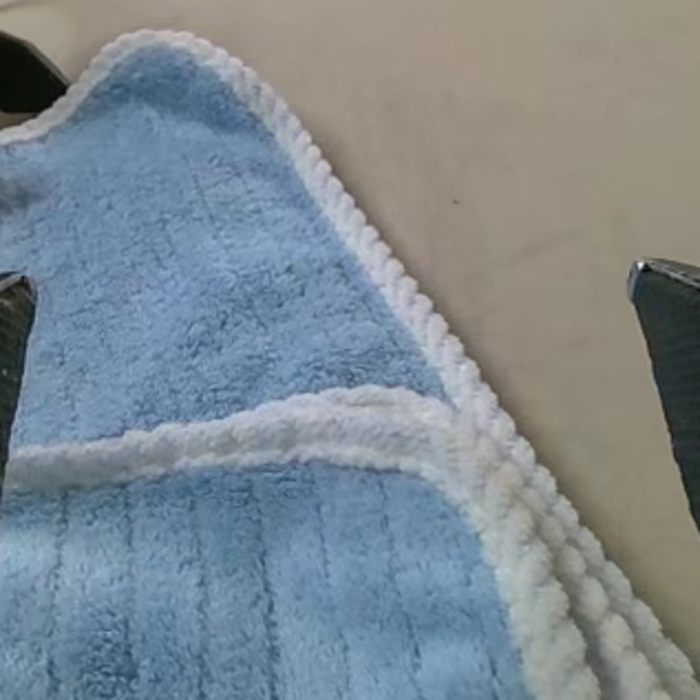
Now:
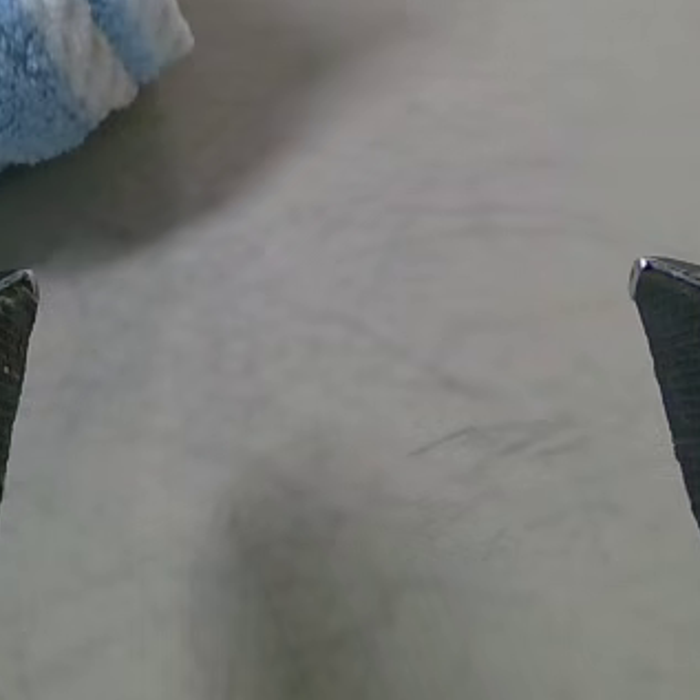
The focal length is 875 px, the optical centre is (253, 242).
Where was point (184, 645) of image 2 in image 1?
out of view
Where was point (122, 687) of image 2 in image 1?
out of view
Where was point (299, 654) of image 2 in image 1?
out of view
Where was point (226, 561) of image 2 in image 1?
out of view
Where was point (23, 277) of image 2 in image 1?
on the gripper
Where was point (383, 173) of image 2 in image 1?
out of view
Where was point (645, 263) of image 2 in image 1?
on the gripper
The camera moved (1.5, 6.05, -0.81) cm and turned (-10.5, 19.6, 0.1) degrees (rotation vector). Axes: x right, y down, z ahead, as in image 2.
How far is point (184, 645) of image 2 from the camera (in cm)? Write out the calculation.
Match in image 1: out of view, so can't triangulate
Depth by eye ≈ 12.5 cm
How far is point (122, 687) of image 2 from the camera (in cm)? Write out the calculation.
Match in image 1: out of view, so can't triangulate
Depth by eye ≈ 12.3 cm
